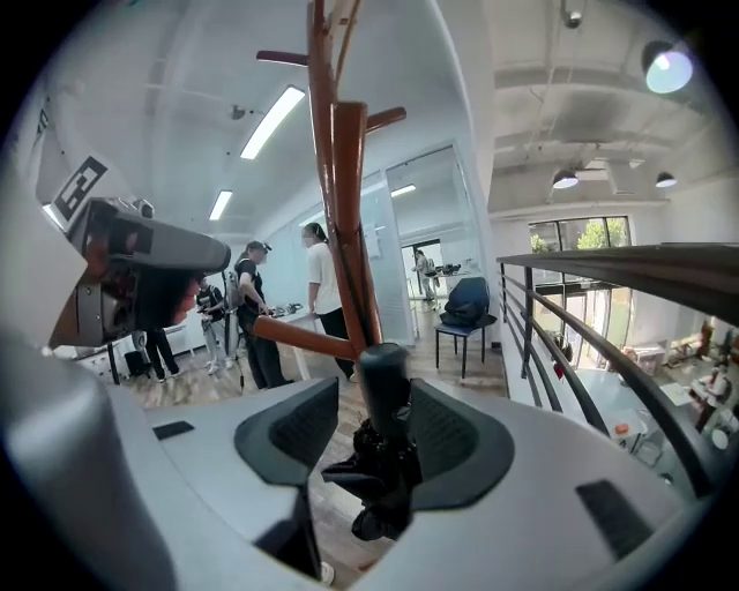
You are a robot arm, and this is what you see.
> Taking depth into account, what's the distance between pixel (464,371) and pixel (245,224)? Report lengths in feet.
About 19.7 ft
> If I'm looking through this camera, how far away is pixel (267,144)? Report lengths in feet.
About 6.8 ft
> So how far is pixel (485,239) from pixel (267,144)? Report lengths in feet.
About 11.5 ft
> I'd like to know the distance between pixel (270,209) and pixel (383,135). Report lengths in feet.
About 10.0 ft
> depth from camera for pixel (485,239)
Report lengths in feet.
About 5.1 ft
